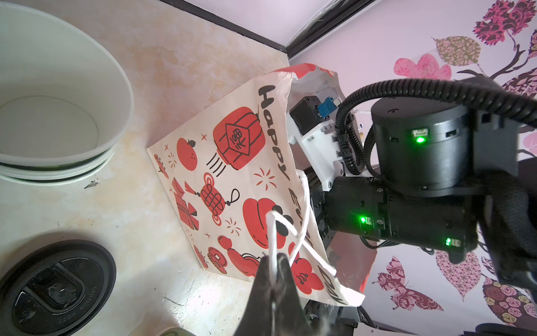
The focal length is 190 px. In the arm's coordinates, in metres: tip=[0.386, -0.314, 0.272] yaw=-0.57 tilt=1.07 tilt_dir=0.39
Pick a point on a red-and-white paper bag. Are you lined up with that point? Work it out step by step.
Red-and-white paper bag: pixel (232, 180)
Spot straight below the gripper: (135, 245)
Offset right in the picture ~ 0.036 m
Offset up in the picture ~ 0.064 m
Picture right, in the arm's axes = (cos(yaw), sin(yaw)) = (cos(-0.57), sin(-0.57)) = (0.842, -0.540)
Picture up, in the arm's axes = (-sin(yaw), cos(yaw)) = (0.540, 0.842)
Move = offset right * picture right + offset up * picture up = 0.036 * (0.842, -0.540) + 0.064 * (0.540, 0.842) = (0.065, 0.034) m
Target = tip + move = (0.386, -0.314) + (0.065, 0.034) = (0.451, -0.280) m
Length of the move = sqrt(0.065**2 + 0.034**2) = 0.073 m
Lined up (within 0.02 m)? 0.073 >= 0.02, so no
